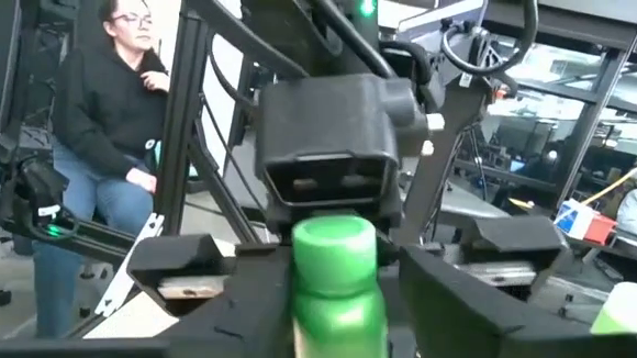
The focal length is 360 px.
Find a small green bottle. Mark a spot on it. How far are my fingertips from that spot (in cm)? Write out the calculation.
Where the fingertips would meet: pixel (352, 257), depth ≈ 10.9 cm
Small green bottle: pixel (338, 300), depth ≈ 9.4 cm
Forward = object depth − fingertip depth = 9.4 − 10.9 = -1.5 cm
Right of the fingertips ≈ -0.5 cm
Down from the fingertips ≈ 0.9 cm
Distance = √(forward² + right² + down²) = √((-1.5)² + (-0.5)² + 0.9²) = 1.8 cm
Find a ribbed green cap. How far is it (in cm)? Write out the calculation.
Position in the image: (334, 242)
Edges: (293, 254), (376, 254)
Span in the image = 376 − 293 = 83 px
Physical span ≈ 2.2 cm
Distance from the camera = focal length × physical span ÷ span in the image = 360 × 2.2 ÷ 83 = 9.5 cm
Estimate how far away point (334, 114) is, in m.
0.122
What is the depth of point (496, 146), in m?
3.343
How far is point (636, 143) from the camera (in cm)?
305.6
